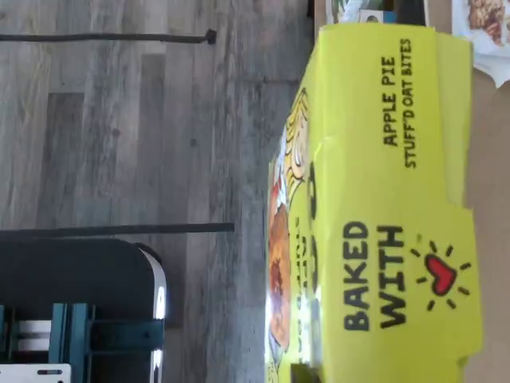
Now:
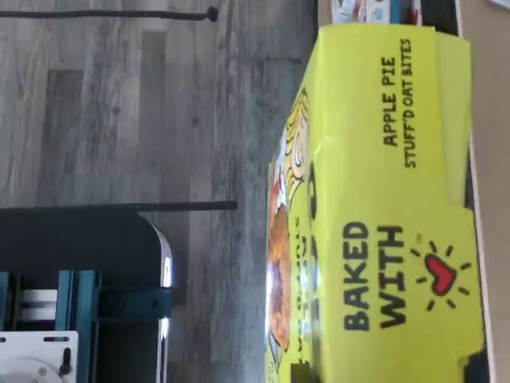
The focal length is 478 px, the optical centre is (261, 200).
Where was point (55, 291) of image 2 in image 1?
[49, 322]
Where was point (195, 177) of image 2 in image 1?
[193, 199]
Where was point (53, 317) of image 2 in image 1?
[47, 348]
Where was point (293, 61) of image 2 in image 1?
[290, 84]
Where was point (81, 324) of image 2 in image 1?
[74, 356]
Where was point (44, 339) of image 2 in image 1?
[38, 372]
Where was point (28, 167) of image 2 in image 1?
[28, 189]
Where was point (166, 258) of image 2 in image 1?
[160, 287]
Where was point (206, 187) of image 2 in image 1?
[204, 208]
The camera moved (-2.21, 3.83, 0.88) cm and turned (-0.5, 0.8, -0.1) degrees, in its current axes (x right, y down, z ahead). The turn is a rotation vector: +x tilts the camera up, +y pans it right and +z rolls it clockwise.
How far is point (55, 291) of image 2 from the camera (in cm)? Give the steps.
Same point in image 1: (49, 322)
Lens distortion: small
With the camera's turn undone = (49, 322) rotated by (0.5, -0.8, 0.1) degrees = (41, 318)
Parallax in y = 318 - 291 = 27 px
Pixels from centre = 318 - 200 = 118 px
Depth = (focal length * move down - pixels from centre * move ahead) / parallax = (478 * 3.83 - 118 * 0.88) / 27 = (1830.74 - 103.84) / 27 = 1726.9 / 27 = 64.0 cm
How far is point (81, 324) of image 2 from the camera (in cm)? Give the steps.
Same point in image 1: (74, 356)
Lens distortion: small
With the camera's turn undone = (74, 356) rotated by (0.5, -0.8, 0.1) degrees = (67, 352)
Parallax in y = 352 - 324 = 28 px
Pixels from centre = 352 - 200 = 152 px
Depth = (focal length * move down - pixels from centre * move ahead) / parallax = (478 * 3.83 - 152 * 0.88) / 28 = (1830.74 - 133.76) / 28 = 1696.98 / 28 = 60.6 cm
